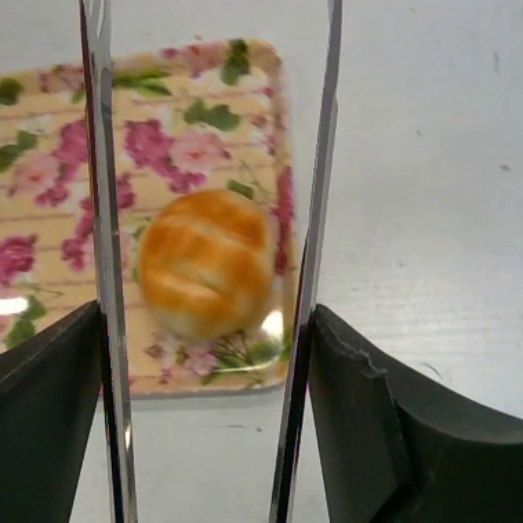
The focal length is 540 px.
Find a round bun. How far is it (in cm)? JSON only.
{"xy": [207, 249], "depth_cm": 26.9}
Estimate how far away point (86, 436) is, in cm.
13.0
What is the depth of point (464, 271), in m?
0.29
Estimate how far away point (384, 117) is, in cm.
32.6
